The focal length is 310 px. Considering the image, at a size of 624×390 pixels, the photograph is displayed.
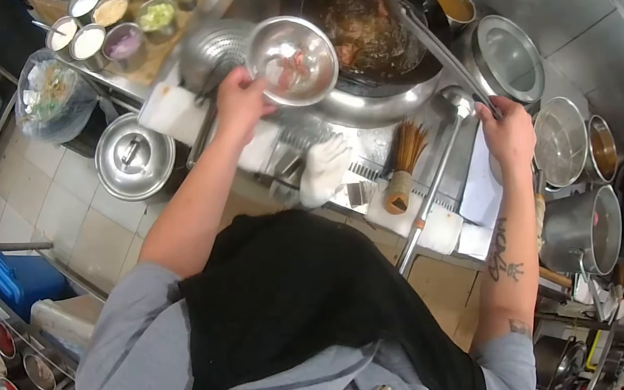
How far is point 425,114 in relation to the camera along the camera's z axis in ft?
2.73

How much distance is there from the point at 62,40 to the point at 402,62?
3.073 ft

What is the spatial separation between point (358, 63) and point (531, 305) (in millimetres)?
595

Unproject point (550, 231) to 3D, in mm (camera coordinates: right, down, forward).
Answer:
(798, 153, 828)

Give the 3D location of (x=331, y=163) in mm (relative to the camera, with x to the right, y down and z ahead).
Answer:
(41, -65, 657)

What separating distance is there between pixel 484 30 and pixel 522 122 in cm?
58.8

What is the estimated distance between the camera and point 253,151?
0.68 m

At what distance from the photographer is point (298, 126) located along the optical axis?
0.80 meters

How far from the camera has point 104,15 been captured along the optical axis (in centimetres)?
62.2

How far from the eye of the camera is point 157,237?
38.1 centimetres

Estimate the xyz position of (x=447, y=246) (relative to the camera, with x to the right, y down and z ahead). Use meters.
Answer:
(0.354, 0.143, 0.766)

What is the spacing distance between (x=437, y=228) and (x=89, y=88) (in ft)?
4.05

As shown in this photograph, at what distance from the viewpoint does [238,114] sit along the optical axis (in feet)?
1.43

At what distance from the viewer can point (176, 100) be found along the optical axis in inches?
25.86

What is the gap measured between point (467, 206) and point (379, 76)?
0.47m

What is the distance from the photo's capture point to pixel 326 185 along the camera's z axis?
2.217 feet

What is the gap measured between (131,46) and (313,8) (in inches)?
19.30

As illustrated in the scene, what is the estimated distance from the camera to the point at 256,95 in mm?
450
